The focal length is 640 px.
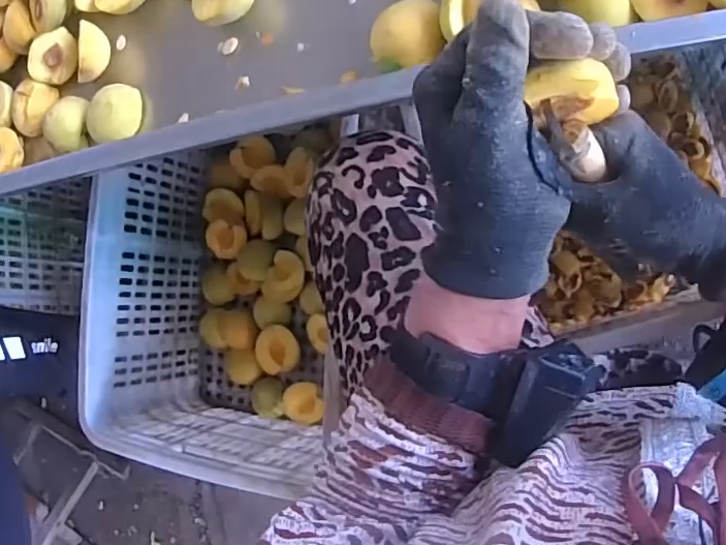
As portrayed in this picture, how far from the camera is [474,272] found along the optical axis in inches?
11.59

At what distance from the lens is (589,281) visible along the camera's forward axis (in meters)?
0.77

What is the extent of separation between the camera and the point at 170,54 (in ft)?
1.96

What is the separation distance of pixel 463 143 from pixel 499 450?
0.547 feet

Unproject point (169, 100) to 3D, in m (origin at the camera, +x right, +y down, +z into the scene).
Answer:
(-0.197, -0.167, 0.601)

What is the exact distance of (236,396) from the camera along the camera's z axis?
958 mm

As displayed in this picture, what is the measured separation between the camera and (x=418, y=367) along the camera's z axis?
31.6 centimetres

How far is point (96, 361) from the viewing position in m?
0.76

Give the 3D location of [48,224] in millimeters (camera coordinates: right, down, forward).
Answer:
(-541, -65, 994)

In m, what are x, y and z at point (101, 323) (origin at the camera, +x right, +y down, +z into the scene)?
(-0.333, 0.073, 0.762)

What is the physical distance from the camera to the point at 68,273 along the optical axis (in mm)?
1008

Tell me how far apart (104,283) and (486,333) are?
0.60m

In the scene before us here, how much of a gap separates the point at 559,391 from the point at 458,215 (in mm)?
101

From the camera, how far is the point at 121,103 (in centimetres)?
56.3

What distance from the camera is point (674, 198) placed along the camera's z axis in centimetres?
29.2
